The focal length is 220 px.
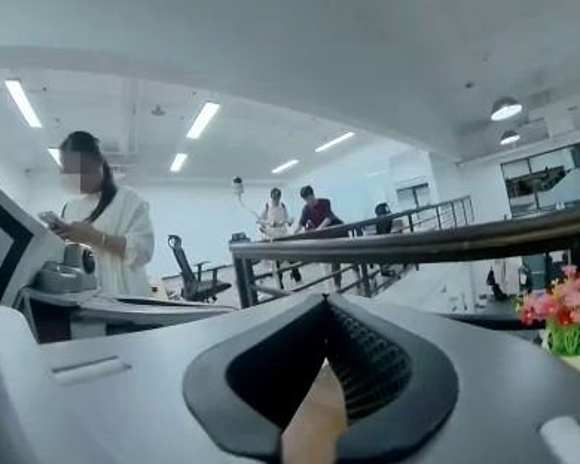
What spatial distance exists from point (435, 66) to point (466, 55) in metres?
0.560

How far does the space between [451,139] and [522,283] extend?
14.249 ft

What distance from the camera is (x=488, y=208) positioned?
4.737 m

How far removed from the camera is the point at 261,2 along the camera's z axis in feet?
4.321

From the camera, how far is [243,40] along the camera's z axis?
1.316 m

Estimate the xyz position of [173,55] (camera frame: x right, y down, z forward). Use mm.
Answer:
(-787, -1040, 1080)

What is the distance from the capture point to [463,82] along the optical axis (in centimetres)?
278.7

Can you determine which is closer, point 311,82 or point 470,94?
point 311,82

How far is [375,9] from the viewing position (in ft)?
5.495

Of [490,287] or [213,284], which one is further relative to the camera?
[490,287]

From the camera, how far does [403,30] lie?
193.0cm

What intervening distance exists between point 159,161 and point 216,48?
4.763 meters

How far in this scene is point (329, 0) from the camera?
1616mm

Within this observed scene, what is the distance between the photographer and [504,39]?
1.598 m

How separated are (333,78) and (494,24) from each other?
2.674m

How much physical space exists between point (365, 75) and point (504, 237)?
2.662 meters

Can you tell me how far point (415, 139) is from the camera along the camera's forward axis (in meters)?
2.973

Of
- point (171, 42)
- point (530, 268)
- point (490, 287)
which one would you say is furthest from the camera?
point (490, 287)

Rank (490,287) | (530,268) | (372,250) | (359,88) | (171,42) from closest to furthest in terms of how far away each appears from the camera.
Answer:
1. (372,250)
2. (171,42)
3. (359,88)
4. (530,268)
5. (490,287)

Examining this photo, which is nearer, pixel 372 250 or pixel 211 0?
pixel 372 250

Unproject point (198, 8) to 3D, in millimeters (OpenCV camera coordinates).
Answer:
(-742, -1520, 1080)

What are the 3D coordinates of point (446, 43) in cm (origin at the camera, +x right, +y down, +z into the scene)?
(224.3, -265.2, 200.7)

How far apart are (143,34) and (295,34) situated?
1309 millimetres
